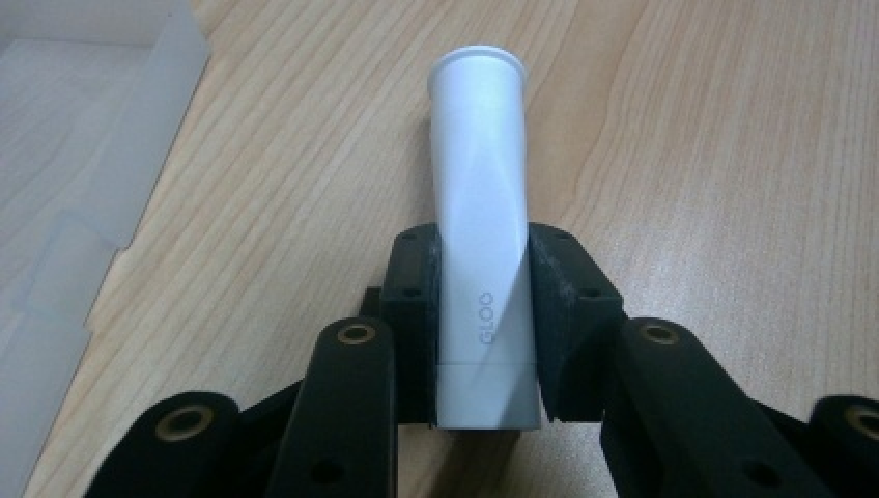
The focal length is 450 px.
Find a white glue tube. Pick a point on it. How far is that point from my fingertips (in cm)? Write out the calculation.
Where the fingertips would meet: pixel (478, 279), depth: about 11.4 cm
White glue tube: pixel (481, 218), depth: about 9.3 cm
Forward = object depth - fingertip depth = 9.3 - 11.4 = -2.1 cm
Right of the fingertips: about -0.1 cm
Down from the fingertips: about -1.4 cm
Straight-line distance = sqrt(forward^2 + right^2 + down^2) = sqrt((-2.1)^2 + (-0.1)^2 + (-1.4)^2) = 2.5 cm
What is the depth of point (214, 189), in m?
0.126
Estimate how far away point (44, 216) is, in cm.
12.2
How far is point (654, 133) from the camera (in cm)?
13.4
